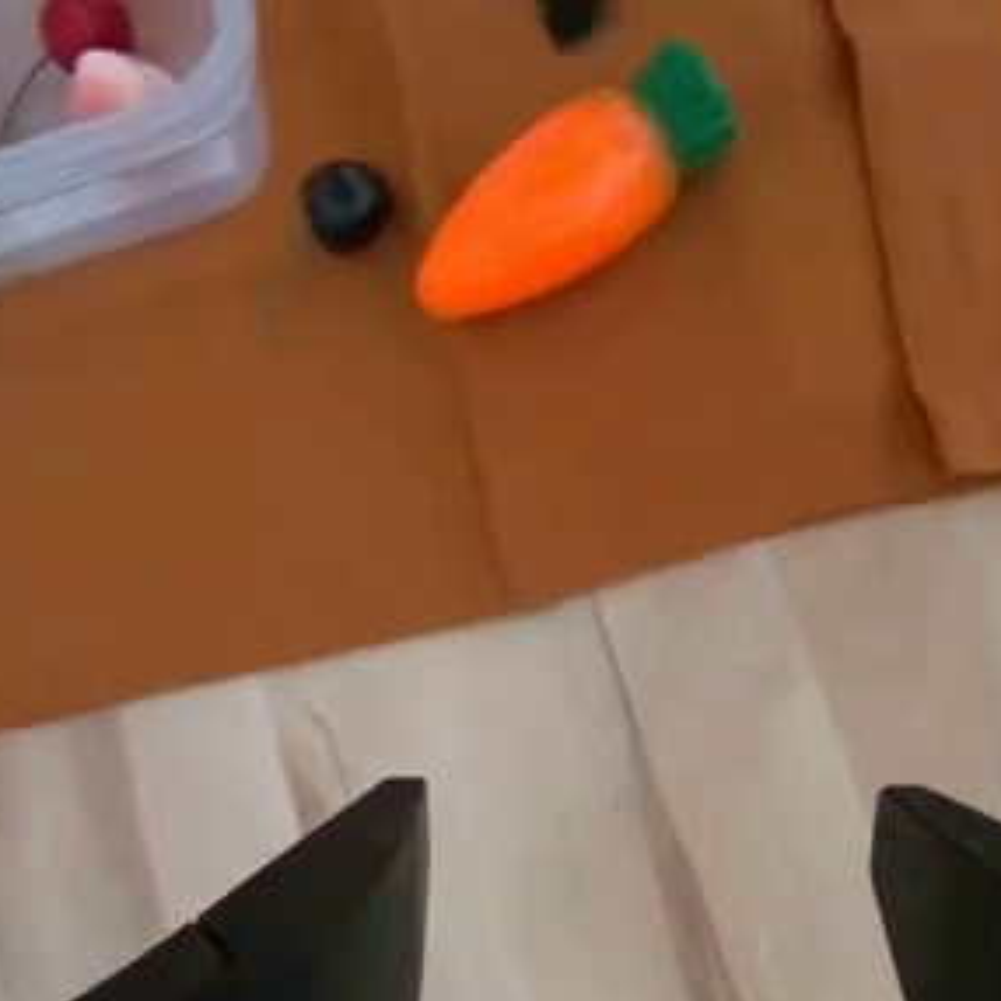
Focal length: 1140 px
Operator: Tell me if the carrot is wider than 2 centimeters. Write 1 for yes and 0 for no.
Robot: 1
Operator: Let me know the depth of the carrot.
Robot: I'd say 28.5 centimeters.
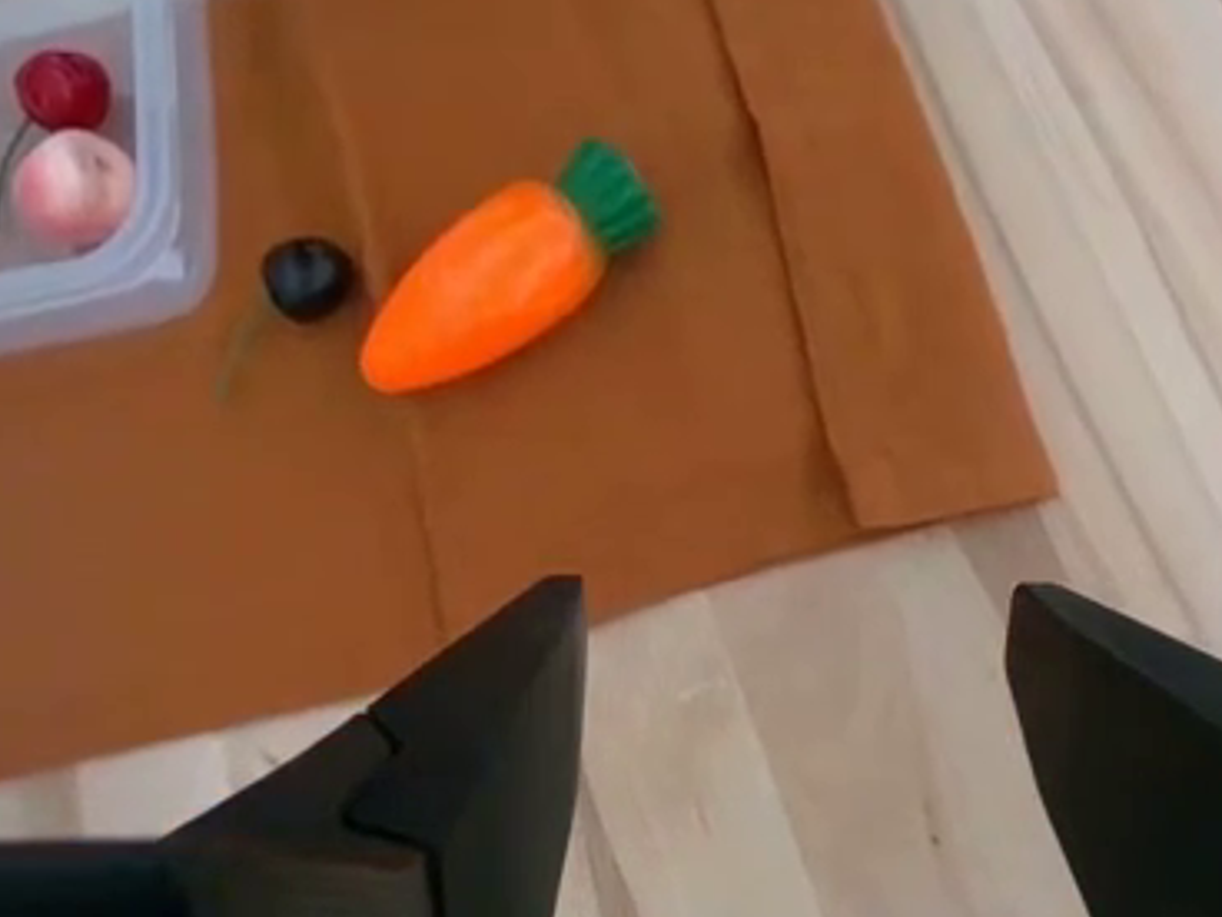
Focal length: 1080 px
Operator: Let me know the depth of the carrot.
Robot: I'd say 29.0 centimeters.
